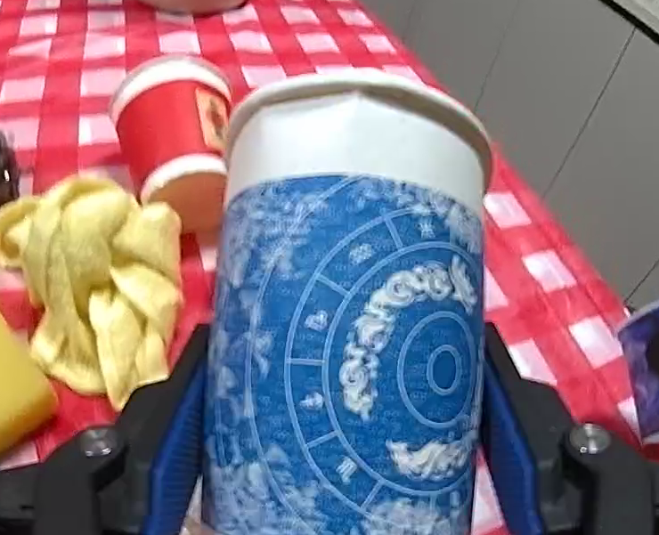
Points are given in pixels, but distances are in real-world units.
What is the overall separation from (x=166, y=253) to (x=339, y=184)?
16.8cm

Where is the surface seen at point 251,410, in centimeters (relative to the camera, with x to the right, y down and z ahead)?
(-1.3, 2.4, 8.7)

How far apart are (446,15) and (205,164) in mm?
1878

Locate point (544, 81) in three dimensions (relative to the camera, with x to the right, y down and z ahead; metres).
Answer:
(0.661, -0.556, 1.513)

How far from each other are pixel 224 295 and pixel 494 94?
1.834 meters

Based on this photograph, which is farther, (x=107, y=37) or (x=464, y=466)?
(x=107, y=37)

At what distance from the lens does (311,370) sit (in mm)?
84

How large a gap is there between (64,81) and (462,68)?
1.737m

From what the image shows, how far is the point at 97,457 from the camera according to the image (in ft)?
0.246

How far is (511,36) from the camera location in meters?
1.580

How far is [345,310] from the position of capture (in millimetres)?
86

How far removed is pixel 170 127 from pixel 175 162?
0.93 inches

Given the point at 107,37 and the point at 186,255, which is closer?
the point at 186,255

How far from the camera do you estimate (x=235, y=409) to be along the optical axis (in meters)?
0.089

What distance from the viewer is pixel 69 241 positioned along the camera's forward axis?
212mm

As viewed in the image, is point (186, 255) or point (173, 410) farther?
point (186, 255)

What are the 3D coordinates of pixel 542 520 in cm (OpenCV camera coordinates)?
(3.0, 3.7, 6.9)

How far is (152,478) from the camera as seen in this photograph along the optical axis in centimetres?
7.5

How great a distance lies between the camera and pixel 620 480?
0.224 ft

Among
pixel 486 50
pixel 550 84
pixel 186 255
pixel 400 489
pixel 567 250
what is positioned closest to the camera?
pixel 400 489

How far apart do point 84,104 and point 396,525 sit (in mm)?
349

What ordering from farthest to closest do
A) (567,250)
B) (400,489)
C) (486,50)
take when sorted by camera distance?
(486,50) → (567,250) → (400,489)

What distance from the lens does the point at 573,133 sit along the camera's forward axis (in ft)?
4.805
